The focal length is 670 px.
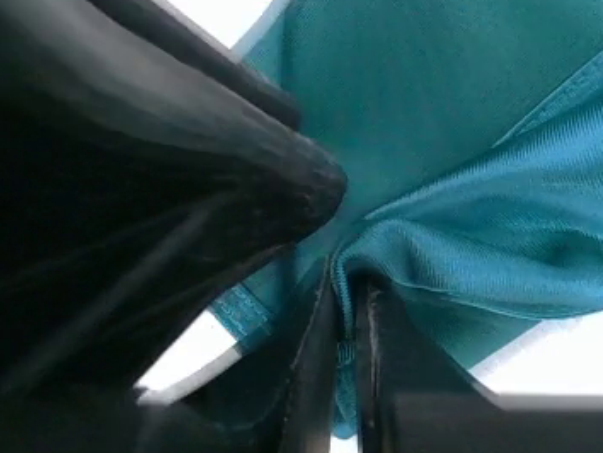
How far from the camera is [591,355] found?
0.14m

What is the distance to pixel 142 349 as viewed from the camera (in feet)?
0.31

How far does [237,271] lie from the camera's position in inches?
3.99

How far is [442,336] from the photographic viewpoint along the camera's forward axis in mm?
144

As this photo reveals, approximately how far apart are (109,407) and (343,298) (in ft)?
0.28

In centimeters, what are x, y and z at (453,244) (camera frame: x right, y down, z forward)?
(3.0, 0.4, 13.1)

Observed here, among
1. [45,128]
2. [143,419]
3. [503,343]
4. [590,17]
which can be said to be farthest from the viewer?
[503,343]

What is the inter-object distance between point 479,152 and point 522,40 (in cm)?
2.4

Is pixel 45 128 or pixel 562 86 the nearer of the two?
pixel 45 128

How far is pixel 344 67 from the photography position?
0.14m

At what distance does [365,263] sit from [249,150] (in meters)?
0.06

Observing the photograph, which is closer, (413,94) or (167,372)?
(413,94)

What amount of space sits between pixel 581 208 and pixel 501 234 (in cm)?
1.7

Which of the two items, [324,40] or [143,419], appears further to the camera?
[324,40]

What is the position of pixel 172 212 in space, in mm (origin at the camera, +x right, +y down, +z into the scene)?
(-15, -2, 79)

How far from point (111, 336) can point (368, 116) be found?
3.06 inches

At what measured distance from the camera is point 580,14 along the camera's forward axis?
12.2 centimetres

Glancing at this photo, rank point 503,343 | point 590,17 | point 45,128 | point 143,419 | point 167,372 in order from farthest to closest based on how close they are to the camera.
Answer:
point 167,372
point 503,343
point 590,17
point 45,128
point 143,419

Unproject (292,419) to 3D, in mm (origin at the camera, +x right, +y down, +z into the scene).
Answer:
(-1, 19, 66)

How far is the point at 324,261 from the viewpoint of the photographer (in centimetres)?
13.9

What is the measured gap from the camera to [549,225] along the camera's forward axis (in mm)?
127

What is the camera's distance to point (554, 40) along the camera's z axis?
0.12 metres

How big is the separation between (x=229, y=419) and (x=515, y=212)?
10.1cm
